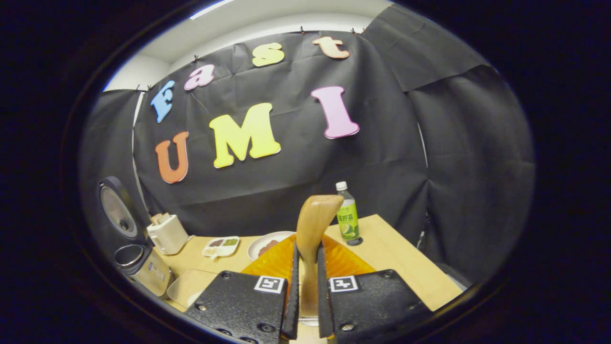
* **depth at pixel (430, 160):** 600 millimeters
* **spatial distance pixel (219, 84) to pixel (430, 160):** 1244 millimeters
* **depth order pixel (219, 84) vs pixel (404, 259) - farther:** pixel (219, 84)
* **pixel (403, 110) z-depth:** 617 millimeters
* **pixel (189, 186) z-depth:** 642 millimeters
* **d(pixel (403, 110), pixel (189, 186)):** 1232 millimeters
